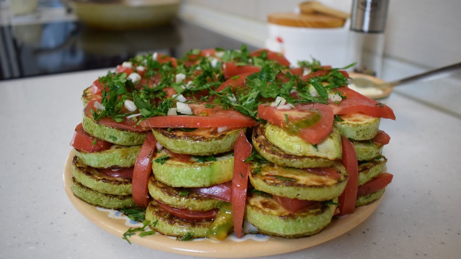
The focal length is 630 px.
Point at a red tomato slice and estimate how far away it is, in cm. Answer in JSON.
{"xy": [201, 121], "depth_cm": 38.9}
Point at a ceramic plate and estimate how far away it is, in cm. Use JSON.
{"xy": [210, 246], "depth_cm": 37.0}
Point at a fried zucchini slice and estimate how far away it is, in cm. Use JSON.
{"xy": [298, 182], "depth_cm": 36.1}
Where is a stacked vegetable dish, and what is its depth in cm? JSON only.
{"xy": [229, 144], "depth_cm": 39.2}
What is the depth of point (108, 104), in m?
0.42
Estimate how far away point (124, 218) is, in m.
0.40
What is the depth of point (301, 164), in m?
0.37
